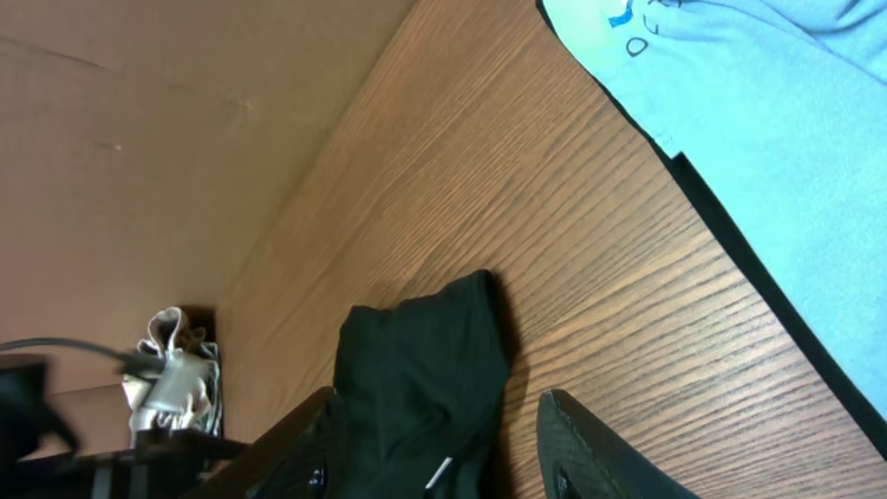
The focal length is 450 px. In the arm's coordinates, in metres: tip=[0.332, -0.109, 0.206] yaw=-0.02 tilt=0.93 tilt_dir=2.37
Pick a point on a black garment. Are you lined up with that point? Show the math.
Black garment: at (420, 358)
Spot straight below the gripper: (715, 355)
Error right in the picture: about -0.231 m
Error up in the picture: about -0.017 m
Picture right, in the arm's axes = (cos(yaw), sin(yaw)) = (cos(-0.02), sin(-0.02)) = (1.000, -0.020)
Picture up, in the arm's axes = (-sin(yaw), cos(yaw)) = (0.020, 1.000)
Move = error right * picture right + error up * picture up = -0.231 * (1.000, -0.020) + (-0.017) * (0.020, 1.000) = (-0.231, -0.012) m
Target = tip + move = (0.332, -0.109) + (-0.231, -0.012) = (0.101, -0.121) m
Length of the move = sqrt((-0.231)^2 + (-0.012)^2) = 0.231 m
Lined up (within 0.02 m)? 0.231 >= 0.02, so no
